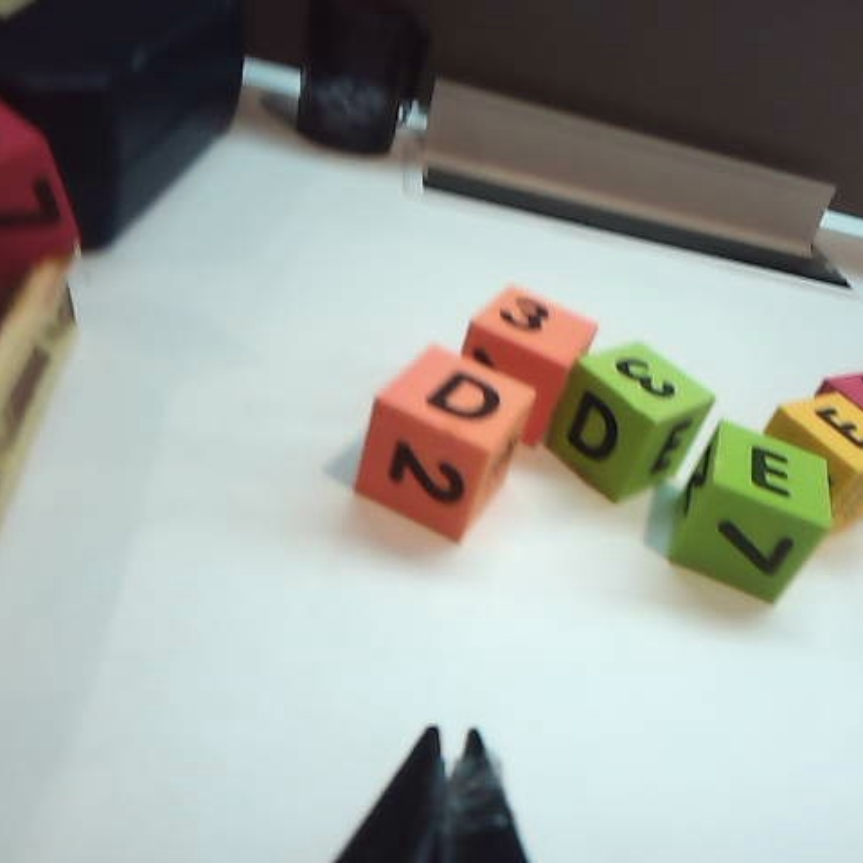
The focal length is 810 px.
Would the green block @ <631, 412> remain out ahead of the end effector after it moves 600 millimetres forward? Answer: No.
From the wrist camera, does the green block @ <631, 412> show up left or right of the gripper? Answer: Right.
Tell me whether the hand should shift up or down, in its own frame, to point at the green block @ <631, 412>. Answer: Down.
